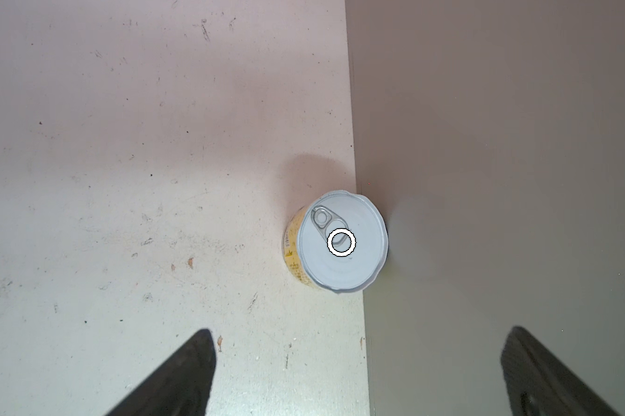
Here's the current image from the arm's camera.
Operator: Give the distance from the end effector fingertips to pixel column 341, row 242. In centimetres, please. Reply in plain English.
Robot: Looks like 14.9 centimetres.
